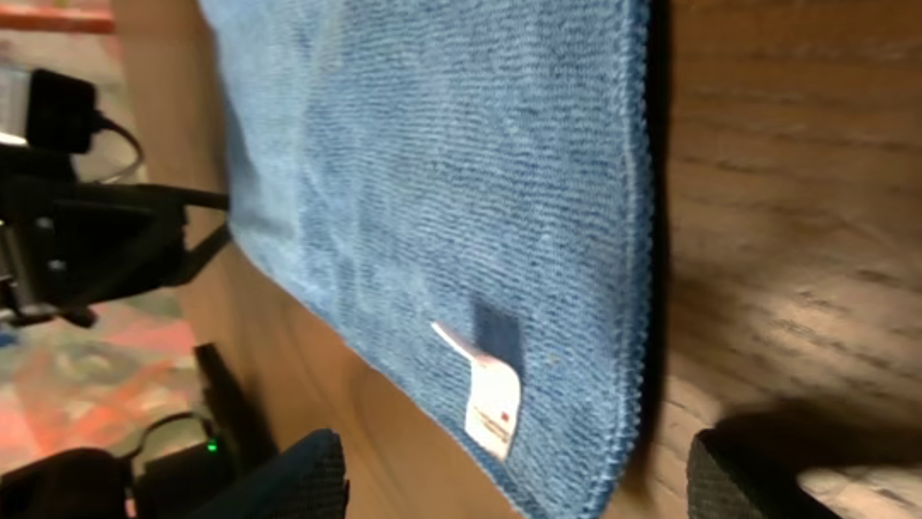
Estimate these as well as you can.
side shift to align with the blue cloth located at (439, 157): 1.8 centimetres left
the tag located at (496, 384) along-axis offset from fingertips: 4.0 centimetres
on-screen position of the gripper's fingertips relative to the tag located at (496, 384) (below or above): below
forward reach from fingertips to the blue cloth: 6.6 centimetres
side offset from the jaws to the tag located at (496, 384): 0.4 centimetres left
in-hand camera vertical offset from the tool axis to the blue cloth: 3.9 centimetres up
